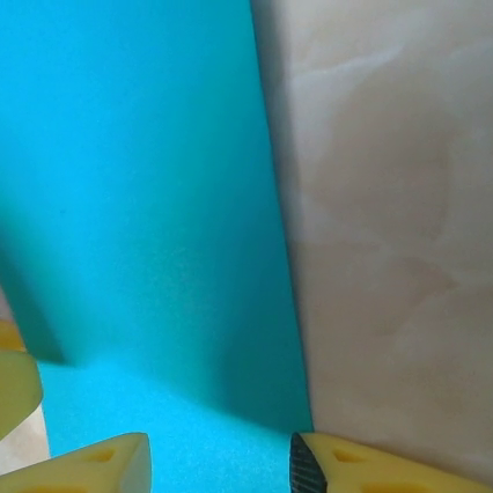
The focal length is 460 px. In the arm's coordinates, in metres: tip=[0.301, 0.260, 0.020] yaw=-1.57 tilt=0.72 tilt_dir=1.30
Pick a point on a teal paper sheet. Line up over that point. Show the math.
Teal paper sheet: at (95, 130)
Going straight down, the gripper lands at: (253, 433)
Error right in the image ≈ -0.040 m
Error up in the image ≈ 0.065 m
Image right, in the arm's axes = (cos(yaw), sin(yaw)) = (cos(-1.57), sin(-1.57)) = (0.001, -1.000)
Image up, in the arm's axes = (-sin(yaw), cos(yaw)) = (1.000, 0.001)
Move = error right × image right + error up × image up = -0.040 × (0.001, -1.000) + 0.065 × (1.000, 0.001) = (0.065, 0.040) m
New position = tip + move = (0.301, 0.260) + (0.065, 0.040) = (0.366, 0.300) m
Distance to move = √(0.065² + 0.040²) = 0.076 m
Lined up before moving (within 0.02 m)? 0.076 ≥ 0.02, so no
